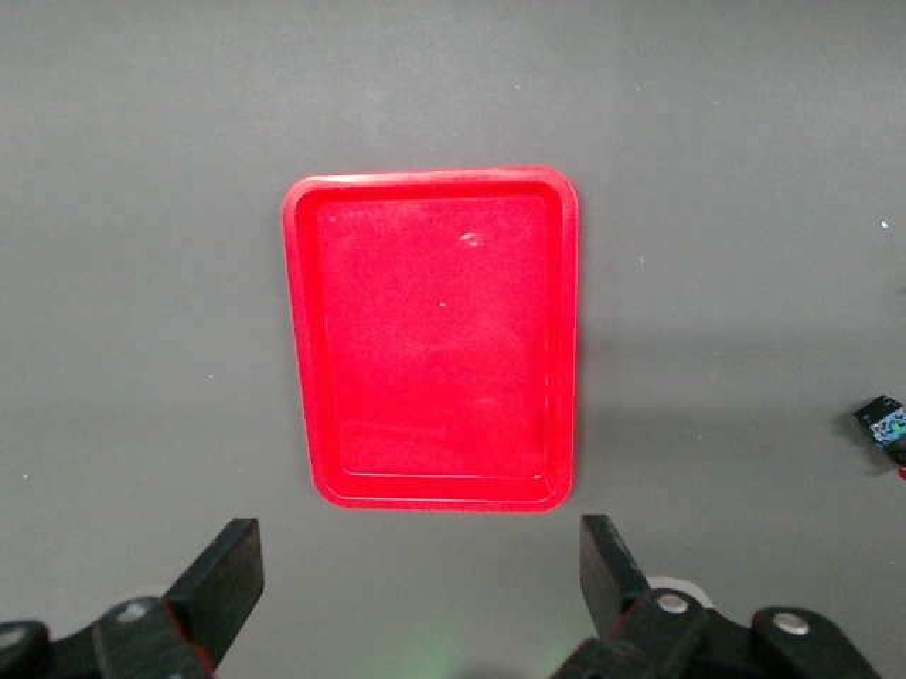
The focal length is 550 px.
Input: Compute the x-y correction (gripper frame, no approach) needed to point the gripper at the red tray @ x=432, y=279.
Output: The gripper should go 1.4 cm left and 9.3 cm up.
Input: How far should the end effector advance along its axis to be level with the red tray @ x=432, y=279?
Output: Around 37.1 cm forward.
